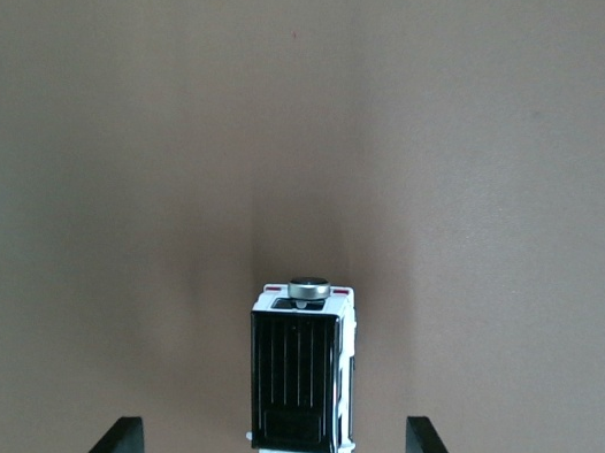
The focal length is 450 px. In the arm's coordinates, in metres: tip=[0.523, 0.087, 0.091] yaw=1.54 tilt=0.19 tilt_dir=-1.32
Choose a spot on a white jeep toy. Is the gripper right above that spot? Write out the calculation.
White jeep toy: pixel (304, 320)
Spot straight below the gripper: (300, 374)
Gap right in the image: about 0.003 m
Gap up in the image: about 0.027 m
Image right, in the arm's axes = (cos(yaw), sin(yaw)) = (cos(1.54), sin(1.54)) = (0.031, 1.000)
Image up, in the arm's axes = (-sin(yaw), cos(yaw)) = (-1.000, 0.031)
Move = gap right * image right + gap up * image up = 0.003 * (0.031, 1.000) + 0.027 * (-1.000, 0.031) = (-0.027, 0.004) m
Goal = tip + move = (0.523, 0.087) + (-0.027, 0.004) = (0.496, 0.091) m
Distance to move = sqrt((-0.027)^2 + 0.004^2) = 0.027 m
Lined up (within 0.02 m)? 0.027 >= 0.02, so no
